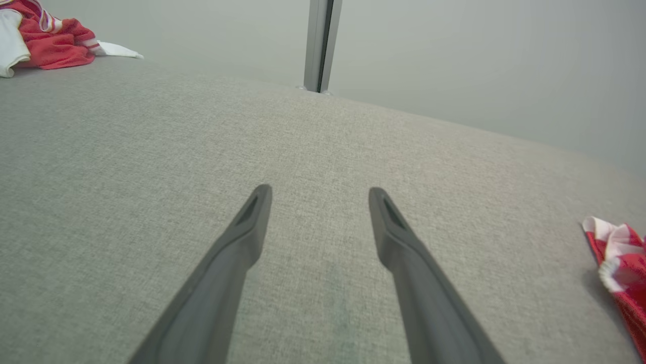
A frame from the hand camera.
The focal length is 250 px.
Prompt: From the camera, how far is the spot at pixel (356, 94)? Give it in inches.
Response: 24.0 inches

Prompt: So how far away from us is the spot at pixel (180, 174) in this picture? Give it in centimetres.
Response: 18.1 centimetres

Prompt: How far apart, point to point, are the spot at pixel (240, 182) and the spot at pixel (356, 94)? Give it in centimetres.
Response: 49.6 centimetres

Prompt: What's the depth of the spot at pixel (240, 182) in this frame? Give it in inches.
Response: 7.2 inches

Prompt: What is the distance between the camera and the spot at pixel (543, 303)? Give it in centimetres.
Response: 14.4 centimetres

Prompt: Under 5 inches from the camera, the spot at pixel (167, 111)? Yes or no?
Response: No

